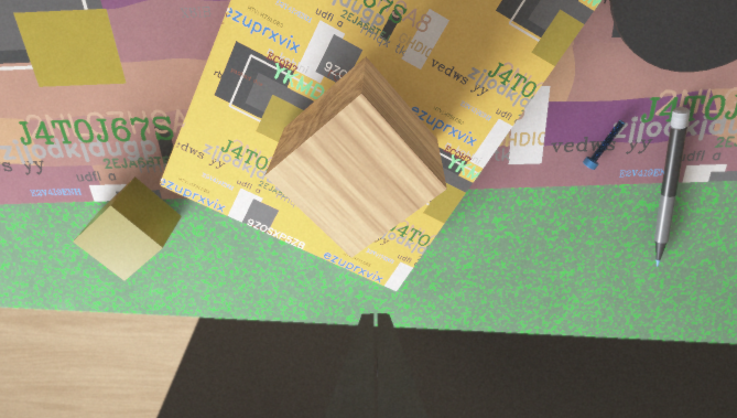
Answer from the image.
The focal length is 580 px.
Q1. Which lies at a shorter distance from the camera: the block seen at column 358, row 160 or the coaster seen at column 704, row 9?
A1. The block

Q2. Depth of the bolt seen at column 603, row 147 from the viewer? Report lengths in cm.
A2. 30.1 centimetres

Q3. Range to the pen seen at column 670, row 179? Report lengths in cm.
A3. 30.6 centimetres

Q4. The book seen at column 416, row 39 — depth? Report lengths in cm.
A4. 25.6 centimetres

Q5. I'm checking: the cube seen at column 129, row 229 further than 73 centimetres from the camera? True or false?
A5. False

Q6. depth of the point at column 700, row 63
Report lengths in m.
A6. 0.280 metres

